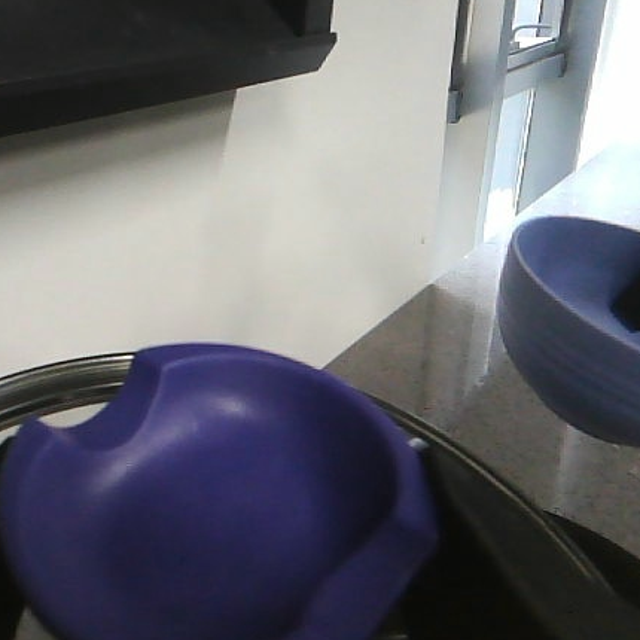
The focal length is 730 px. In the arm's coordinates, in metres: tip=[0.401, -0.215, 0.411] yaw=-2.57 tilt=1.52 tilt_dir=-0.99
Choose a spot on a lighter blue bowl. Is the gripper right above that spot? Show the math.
Lighter blue bowl: pixel (619, 383)
Spot straight below the gripper: (220, 494)
Error right in the image: about 0.168 m
Error up in the image: about 0.178 m
Image right, in the arm's axes = (cos(yaw), sin(yaw)) = (cos(-2.57), sin(-2.57)) = (-0.841, -0.541)
Image up, in the arm's axes = (-sin(yaw), cos(yaw)) = (0.541, -0.841)
Move = error right * image right + error up * image up = 0.168 * (-0.841, -0.541) + 0.178 * (0.541, -0.841) = (-0.045, -0.241) m
New position = tip + move = (0.401, -0.215) + (-0.045, -0.241) = (0.356, -0.456) m
Length of the move = sqrt((-0.045)^2 + (-0.241)^2) = 0.245 m
Lined up (within 0.02 m)? 0.245 >= 0.02, so no
